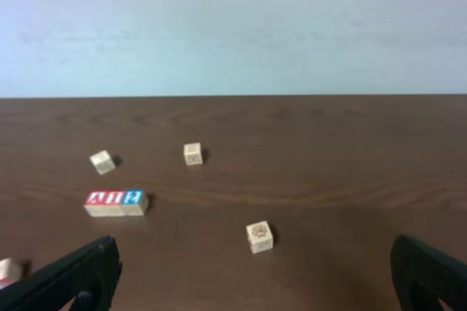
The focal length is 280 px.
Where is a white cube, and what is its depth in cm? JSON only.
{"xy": [259, 236], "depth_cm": 39.2}
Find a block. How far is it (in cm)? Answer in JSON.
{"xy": [102, 161], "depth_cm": 51.8}
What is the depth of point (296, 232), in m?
0.422
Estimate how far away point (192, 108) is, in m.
0.685
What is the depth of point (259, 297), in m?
0.356
